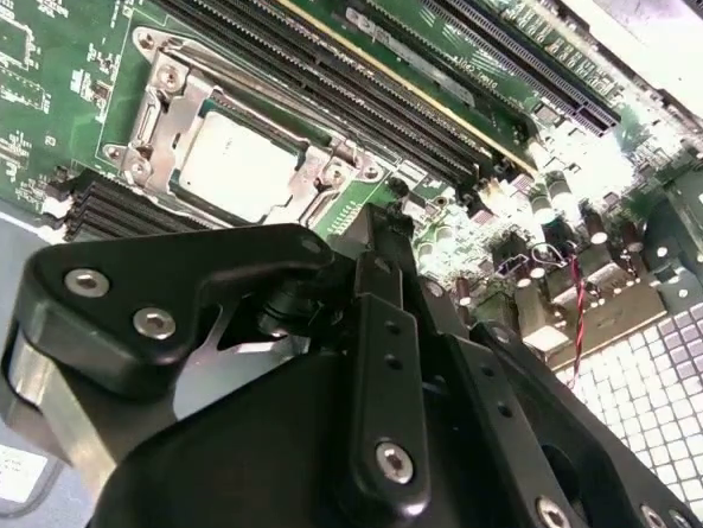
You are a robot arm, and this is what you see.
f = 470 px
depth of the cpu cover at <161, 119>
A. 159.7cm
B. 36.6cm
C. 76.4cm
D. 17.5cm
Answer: D. 17.5cm
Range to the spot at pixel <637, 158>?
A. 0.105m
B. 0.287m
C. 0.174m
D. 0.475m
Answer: C. 0.174m
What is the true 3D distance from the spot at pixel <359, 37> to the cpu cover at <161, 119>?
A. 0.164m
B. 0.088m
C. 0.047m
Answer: B. 0.088m
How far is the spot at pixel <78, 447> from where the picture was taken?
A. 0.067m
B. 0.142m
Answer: A. 0.067m
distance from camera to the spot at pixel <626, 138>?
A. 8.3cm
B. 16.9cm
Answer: B. 16.9cm
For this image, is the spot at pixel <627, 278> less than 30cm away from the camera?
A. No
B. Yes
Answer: B. Yes
